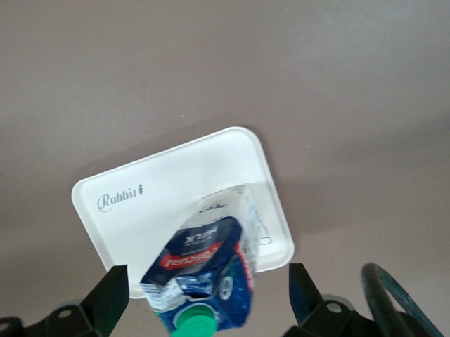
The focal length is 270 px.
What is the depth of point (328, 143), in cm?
36.0
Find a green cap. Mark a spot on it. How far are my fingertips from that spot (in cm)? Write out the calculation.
Where the fingertips would meet: at (208, 268), depth ≈ 16.4 cm
Green cap: at (195, 322), depth ≈ 19.6 cm
Forward = object depth - fingertip depth = 19.6 - 16.4 = 3.2 cm
Right of the fingertips ≈ -1.2 cm
Down from the fingertips ≈ 5.2 cm
Total distance = sqrt(forward^2 + right^2 + down^2) = sqrt(3.2^2 + (-1.2)^2 + 5.2^2) = 6.2 cm
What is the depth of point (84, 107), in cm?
39.7
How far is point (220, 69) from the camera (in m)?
0.355
